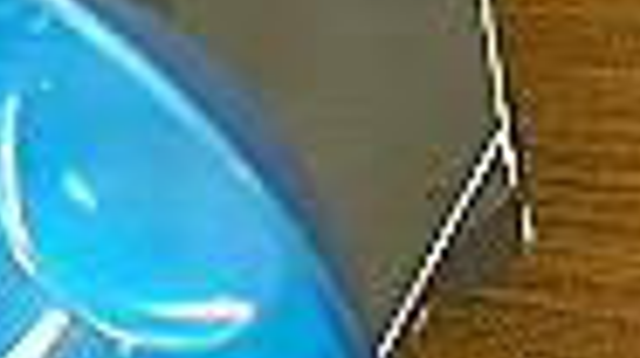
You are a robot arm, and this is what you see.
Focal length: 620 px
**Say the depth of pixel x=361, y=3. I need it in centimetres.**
It's about 44.8cm away.

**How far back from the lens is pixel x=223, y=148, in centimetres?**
Looks like 9.4cm.

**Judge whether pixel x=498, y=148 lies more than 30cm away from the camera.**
yes

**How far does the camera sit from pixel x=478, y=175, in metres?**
Roughly 0.415m.

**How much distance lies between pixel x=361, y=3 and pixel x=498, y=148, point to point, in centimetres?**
Best guess: 13.8cm.

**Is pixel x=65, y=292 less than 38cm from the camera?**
yes

